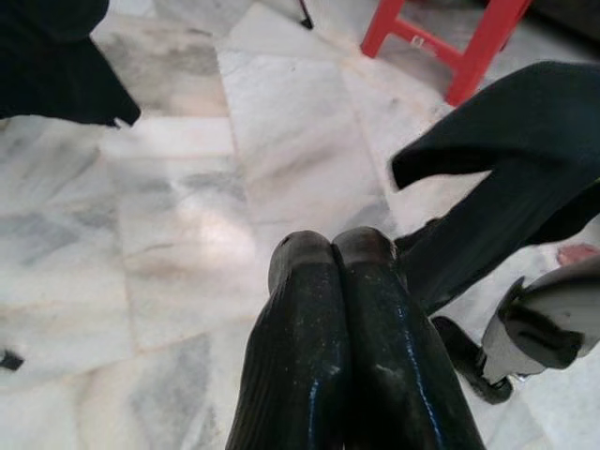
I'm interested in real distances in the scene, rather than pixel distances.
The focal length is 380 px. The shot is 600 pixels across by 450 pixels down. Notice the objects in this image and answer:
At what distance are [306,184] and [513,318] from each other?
1.833ft

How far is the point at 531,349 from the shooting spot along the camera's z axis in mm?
439

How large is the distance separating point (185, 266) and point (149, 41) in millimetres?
645

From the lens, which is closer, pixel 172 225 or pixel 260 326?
pixel 260 326

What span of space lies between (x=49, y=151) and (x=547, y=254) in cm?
123.0

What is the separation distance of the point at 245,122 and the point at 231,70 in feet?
0.56

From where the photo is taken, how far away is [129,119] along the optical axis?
30.16 inches

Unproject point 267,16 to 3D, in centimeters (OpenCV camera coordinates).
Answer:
(-11.1, -60.4, 109.4)

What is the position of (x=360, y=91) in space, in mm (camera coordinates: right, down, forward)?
(148, -360, 1024)

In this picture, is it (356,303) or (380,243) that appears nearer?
(356,303)

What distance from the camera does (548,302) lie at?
1.295 ft

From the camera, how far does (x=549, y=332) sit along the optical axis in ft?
1.33

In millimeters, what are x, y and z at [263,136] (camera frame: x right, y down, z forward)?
(-103, -218, 938)

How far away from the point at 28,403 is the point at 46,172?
486mm

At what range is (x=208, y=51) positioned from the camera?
3.349 ft

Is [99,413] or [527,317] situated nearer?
[527,317]

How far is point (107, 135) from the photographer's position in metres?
0.90

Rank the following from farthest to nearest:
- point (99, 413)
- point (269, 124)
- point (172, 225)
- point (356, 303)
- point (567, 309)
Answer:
point (269, 124), point (172, 225), point (99, 413), point (567, 309), point (356, 303)

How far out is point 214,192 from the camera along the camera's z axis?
869 millimetres

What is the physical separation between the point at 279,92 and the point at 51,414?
0.85 m

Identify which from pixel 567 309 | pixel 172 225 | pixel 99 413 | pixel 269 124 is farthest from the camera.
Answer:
pixel 269 124

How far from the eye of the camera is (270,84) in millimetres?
999

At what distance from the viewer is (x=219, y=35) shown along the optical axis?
1.05 metres
